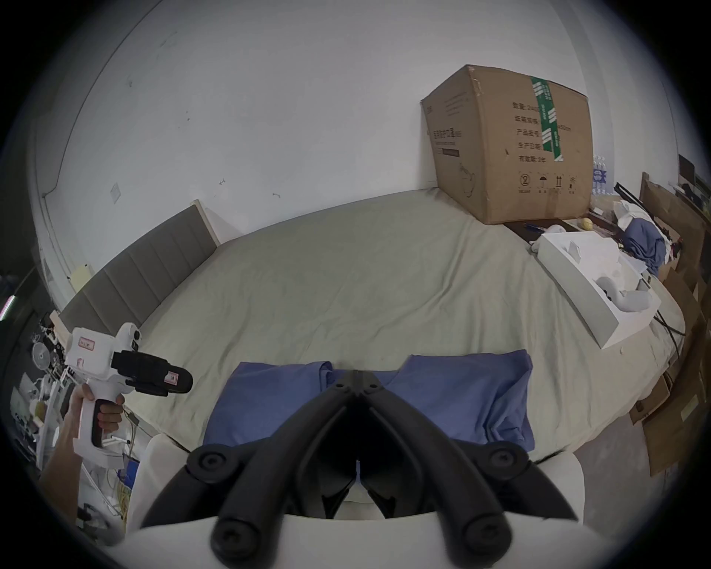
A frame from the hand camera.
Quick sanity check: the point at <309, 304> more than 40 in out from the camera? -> nope
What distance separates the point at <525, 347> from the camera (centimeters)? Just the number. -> 23.8
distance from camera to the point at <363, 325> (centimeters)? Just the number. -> 37.0
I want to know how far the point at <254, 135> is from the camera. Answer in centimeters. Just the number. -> 93.2
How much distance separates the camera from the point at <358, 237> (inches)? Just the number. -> 27.1
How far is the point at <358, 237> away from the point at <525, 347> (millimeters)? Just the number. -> 570
